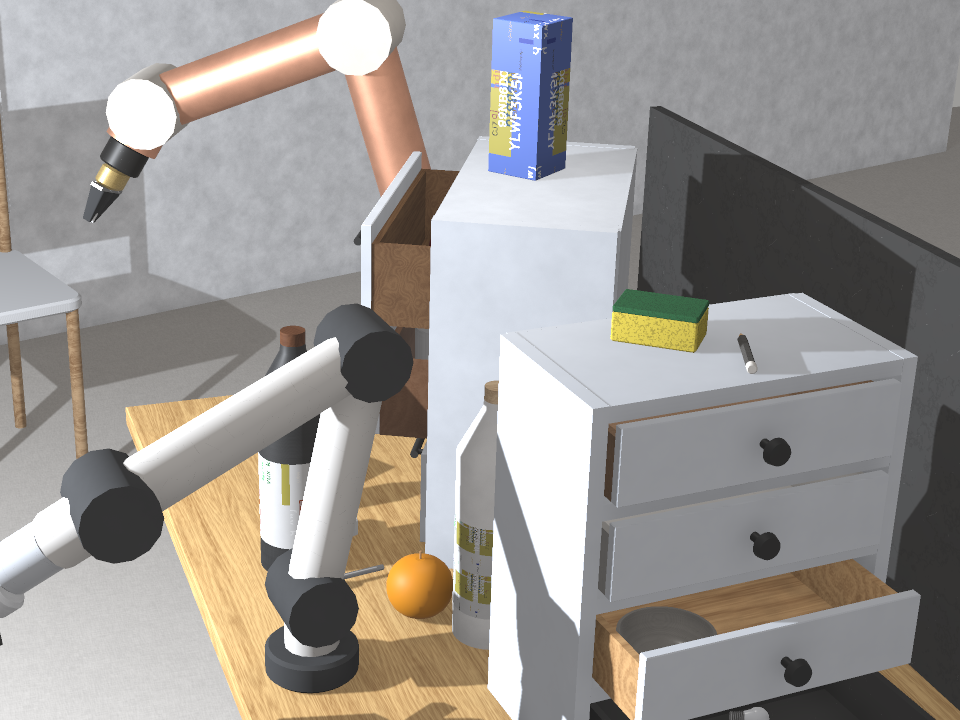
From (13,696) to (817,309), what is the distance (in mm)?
1844

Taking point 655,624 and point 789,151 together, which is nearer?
point 655,624

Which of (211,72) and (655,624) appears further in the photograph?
(211,72)

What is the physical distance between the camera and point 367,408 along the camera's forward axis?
1672 millimetres

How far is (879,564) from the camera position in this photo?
1674mm

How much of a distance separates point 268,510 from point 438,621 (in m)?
0.251

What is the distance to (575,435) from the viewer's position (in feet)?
4.882

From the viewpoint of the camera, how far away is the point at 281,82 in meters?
2.369

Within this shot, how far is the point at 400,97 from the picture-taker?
7.673 ft

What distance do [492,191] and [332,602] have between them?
1.814 feet

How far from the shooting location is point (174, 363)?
4.411 metres

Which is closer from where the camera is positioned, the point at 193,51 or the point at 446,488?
the point at 446,488

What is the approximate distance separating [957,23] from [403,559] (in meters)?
5.385

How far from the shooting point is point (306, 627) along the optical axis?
5.651ft

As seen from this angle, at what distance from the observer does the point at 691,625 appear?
164.0cm

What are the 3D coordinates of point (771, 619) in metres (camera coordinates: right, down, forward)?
(0.307, 0.274, 1.694)

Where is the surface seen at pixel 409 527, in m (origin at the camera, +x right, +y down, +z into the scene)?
(-0.093, 0.220, 2.113)
